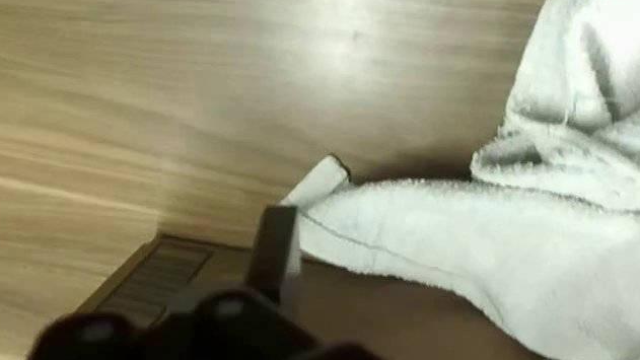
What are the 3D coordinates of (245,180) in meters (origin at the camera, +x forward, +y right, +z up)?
(0.449, -0.044, 0.000)

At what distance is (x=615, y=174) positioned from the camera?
302 millimetres

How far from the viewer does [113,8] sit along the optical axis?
42.7 cm

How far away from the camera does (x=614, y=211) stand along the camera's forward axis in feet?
1.054

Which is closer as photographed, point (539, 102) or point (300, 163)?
point (539, 102)

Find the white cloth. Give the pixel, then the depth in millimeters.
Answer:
(579,259), 344 millimeters

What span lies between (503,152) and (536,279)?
64 millimetres

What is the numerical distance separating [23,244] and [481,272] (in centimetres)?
33.7

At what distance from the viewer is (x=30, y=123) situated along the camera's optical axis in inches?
19.25

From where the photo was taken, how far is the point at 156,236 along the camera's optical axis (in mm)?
490

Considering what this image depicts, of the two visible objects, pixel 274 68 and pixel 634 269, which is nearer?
pixel 634 269

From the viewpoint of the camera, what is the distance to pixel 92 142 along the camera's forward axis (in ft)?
1.569

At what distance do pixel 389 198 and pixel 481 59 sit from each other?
0.083 metres

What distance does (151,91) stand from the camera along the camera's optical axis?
444 mm

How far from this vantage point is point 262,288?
0.127 m

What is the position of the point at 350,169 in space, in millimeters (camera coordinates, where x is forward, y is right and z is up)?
(417, 17, 6)

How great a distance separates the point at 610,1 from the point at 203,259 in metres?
0.281

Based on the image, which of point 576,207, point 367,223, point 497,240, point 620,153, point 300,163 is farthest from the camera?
point 300,163
